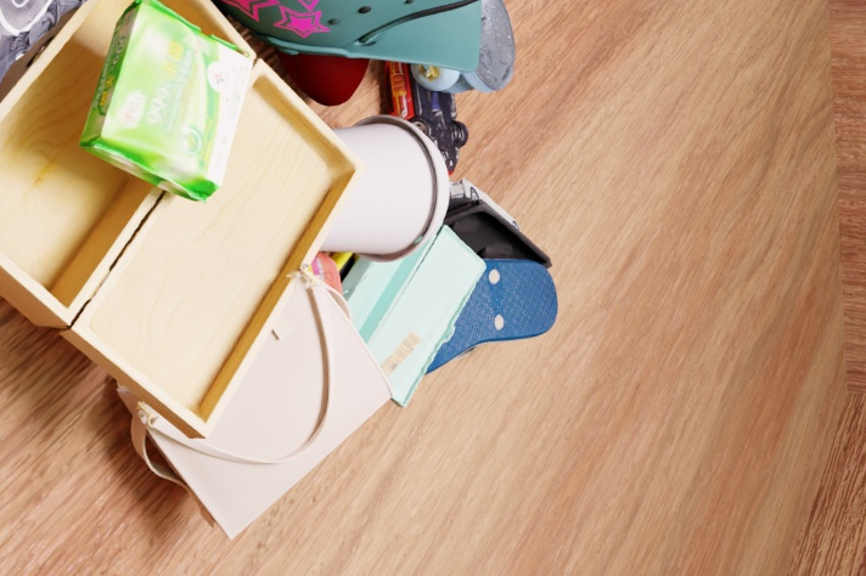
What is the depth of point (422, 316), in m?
1.057
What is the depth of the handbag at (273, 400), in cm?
85.3
